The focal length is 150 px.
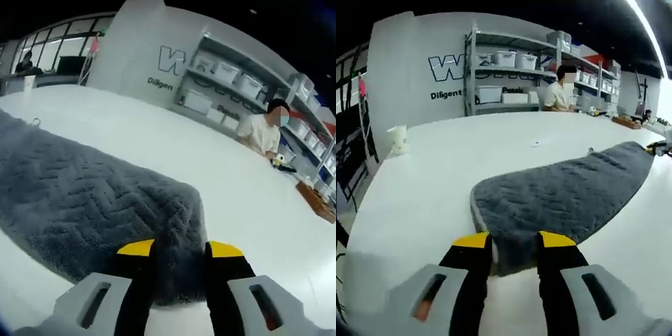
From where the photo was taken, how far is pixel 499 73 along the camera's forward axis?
2.323 metres

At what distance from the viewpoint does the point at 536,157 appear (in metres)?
0.366

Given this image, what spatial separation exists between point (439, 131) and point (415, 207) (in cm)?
49.0

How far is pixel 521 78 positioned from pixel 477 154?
280.1 centimetres

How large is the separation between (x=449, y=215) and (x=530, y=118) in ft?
2.459

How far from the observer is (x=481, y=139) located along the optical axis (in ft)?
1.598

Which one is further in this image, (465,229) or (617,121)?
(617,121)

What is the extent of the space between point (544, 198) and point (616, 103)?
5.497 meters

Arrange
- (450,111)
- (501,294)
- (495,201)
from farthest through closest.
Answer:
(450,111), (495,201), (501,294)

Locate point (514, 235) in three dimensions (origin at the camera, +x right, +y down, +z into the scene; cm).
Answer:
(1.1, 7.5, 15.3)

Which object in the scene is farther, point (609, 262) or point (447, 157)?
point (447, 157)

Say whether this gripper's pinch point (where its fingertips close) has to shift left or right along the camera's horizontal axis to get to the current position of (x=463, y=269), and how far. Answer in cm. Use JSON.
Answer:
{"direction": "left", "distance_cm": 2.8}

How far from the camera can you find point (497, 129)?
59.6 centimetres

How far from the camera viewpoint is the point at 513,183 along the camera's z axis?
25.0cm

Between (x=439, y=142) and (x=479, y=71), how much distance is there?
2.218 metres

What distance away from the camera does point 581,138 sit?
0.527 metres

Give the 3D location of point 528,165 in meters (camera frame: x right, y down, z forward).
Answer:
(0.056, -0.007, 0.332)

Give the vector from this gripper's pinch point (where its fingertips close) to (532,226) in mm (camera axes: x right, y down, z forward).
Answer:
(30, 22, 45)

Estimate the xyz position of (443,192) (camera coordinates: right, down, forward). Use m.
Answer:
(-0.107, 0.044, 0.244)

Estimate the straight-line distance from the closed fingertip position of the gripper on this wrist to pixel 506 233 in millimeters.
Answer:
39

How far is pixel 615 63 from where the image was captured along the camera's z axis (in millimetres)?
3084

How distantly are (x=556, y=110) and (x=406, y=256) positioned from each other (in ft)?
6.495

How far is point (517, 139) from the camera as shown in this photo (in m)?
0.482

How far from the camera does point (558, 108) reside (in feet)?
5.693

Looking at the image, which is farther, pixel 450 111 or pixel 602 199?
pixel 450 111

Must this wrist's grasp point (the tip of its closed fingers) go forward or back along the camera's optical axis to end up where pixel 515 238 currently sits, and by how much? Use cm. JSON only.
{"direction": "forward", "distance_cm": 2.4}

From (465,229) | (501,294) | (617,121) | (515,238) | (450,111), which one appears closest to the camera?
(501,294)
